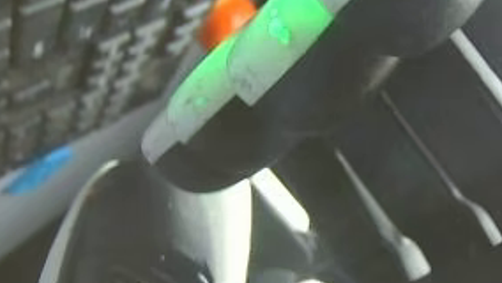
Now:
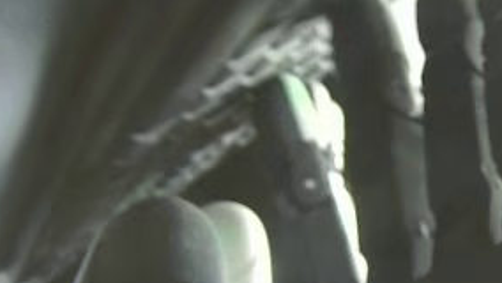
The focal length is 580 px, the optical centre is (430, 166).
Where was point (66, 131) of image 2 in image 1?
out of view
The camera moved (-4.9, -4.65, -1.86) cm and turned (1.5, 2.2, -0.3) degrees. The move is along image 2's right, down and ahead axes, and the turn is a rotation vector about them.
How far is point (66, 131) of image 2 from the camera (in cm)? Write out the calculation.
Same point in image 1: out of view, so can't triangulate
Estimated depth ~ 17.3 cm
